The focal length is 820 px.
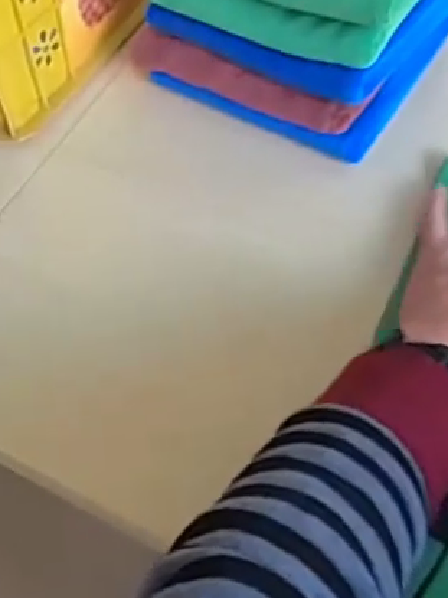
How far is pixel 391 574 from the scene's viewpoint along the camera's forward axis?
1.079 feet

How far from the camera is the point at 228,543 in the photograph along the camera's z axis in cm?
29.4

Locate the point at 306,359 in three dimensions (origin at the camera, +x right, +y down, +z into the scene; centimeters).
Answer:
(5.5, 4.0, 56.2)

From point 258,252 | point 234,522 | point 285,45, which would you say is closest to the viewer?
point 234,522

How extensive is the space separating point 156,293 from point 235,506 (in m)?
0.294

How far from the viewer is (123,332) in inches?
22.98

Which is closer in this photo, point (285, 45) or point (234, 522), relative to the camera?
point (234, 522)

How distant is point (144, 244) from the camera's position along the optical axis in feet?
1.954

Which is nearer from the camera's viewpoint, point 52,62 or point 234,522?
point 234,522

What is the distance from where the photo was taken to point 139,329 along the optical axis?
585 mm

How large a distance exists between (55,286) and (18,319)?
35 millimetres

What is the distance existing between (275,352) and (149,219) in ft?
0.438

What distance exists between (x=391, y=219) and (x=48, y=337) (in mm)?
249

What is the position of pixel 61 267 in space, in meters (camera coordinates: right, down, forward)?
(-0.116, -0.023, 0.586)

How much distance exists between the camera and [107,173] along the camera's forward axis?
1.974 ft

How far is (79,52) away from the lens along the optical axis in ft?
2.081

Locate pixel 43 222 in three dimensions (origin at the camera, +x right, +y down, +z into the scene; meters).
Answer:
(-0.130, -0.055, 0.588)

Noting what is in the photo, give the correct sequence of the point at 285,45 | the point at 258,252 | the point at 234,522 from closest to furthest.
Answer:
the point at 234,522 < the point at 285,45 < the point at 258,252

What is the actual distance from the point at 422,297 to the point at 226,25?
223mm

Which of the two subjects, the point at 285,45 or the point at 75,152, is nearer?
the point at 285,45

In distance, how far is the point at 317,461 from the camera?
1.100 feet

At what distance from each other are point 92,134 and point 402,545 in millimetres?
385

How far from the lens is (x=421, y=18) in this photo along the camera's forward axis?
561mm
